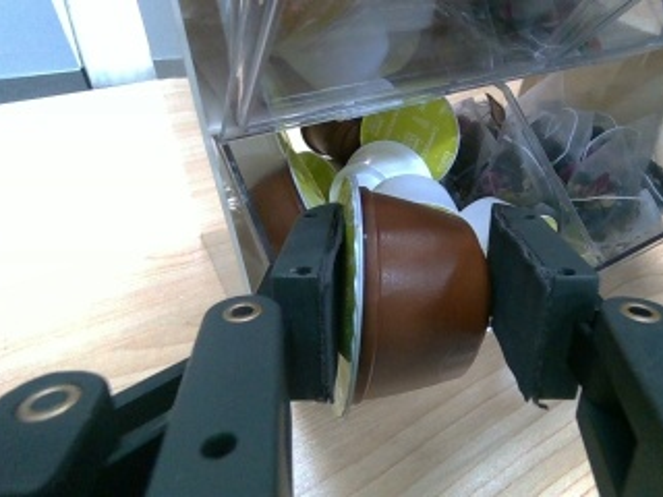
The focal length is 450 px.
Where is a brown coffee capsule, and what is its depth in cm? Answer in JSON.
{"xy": [425, 282], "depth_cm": 9.2}
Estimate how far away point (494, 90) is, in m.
0.210
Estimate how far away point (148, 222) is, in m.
0.279
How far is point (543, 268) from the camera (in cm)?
7.8
